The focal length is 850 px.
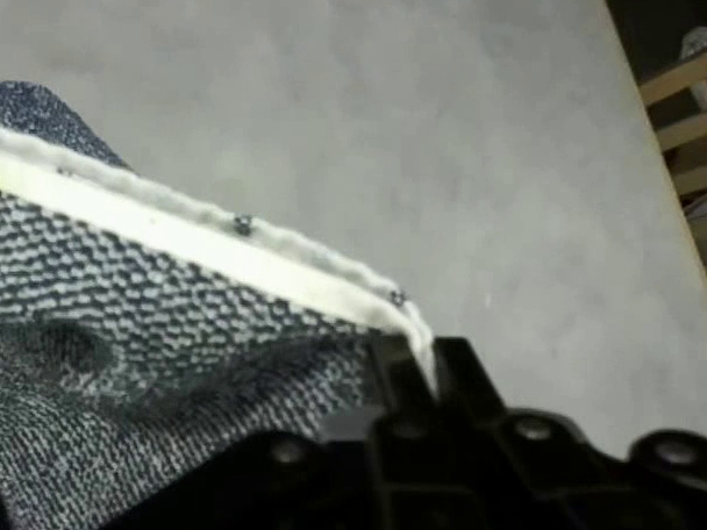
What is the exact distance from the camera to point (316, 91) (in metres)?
0.486

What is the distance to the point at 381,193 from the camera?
50.1 centimetres

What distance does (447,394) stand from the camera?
5.96 inches

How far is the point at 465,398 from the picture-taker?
0.473ft

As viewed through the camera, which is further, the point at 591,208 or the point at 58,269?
the point at 591,208

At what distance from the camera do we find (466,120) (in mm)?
561

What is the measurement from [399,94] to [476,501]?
17.40 inches

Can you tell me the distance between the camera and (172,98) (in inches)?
16.73

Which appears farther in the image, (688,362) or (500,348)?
(688,362)

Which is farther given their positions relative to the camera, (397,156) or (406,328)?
(397,156)

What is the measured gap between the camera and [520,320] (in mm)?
556

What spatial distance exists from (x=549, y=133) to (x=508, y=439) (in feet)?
1.675

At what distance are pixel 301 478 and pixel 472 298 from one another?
16.75 inches

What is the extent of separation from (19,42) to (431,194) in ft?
0.835

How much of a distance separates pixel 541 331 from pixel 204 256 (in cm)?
43.0

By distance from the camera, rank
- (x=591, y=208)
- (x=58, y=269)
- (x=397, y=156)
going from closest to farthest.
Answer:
(x=58, y=269) → (x=397, y=156) → (x=591, y=208)

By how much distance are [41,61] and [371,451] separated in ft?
1.063

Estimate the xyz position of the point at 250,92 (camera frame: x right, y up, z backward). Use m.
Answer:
(-0.055, 0.092, -0.457)

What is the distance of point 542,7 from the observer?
0.638m

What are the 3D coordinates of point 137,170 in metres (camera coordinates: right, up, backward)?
(-0.103, 0.045, -0.403)

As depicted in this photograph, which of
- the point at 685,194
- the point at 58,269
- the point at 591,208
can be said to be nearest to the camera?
the point at 58,269

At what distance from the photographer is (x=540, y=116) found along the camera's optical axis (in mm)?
609

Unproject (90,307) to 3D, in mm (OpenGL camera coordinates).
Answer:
(-54, -9, -169)
